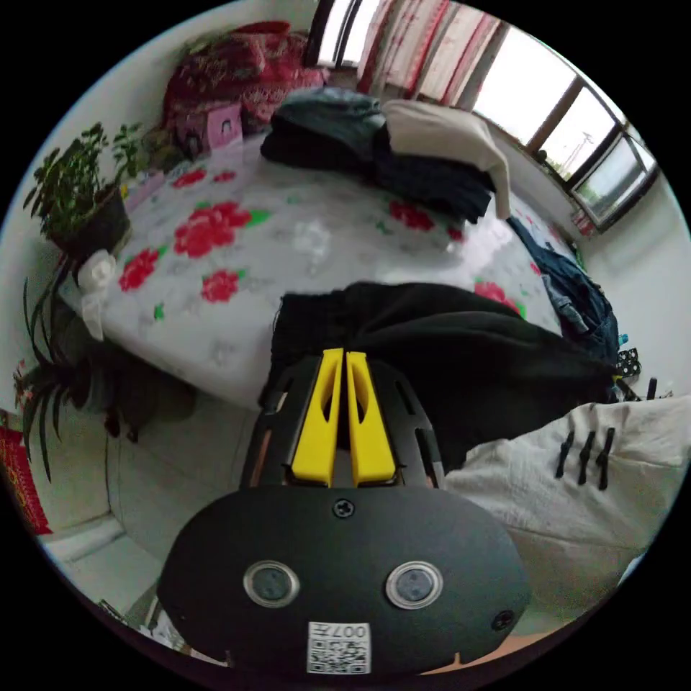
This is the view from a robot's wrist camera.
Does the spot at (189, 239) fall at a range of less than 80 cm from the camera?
Yep
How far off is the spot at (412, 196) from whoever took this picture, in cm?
49.4
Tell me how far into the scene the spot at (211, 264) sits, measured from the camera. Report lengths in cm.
33.1
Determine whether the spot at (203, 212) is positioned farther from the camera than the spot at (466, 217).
Nope
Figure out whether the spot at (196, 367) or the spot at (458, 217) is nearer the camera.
spot at (196, 367)
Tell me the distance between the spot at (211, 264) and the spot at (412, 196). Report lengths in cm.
57.7
